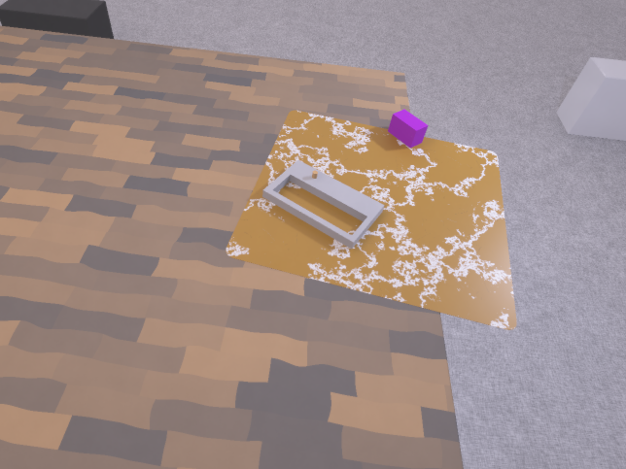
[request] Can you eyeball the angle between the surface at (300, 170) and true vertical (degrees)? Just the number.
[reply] 90
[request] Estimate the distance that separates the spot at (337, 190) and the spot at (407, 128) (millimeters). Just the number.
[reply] 191
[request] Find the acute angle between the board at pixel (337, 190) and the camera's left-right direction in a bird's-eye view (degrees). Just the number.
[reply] 34
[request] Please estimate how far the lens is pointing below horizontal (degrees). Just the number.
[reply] 50
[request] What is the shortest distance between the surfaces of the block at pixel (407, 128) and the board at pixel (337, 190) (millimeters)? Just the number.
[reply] 165
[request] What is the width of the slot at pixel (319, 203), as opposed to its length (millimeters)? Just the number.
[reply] 44
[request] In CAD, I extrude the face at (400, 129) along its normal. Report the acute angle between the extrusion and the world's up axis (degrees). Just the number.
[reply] 90
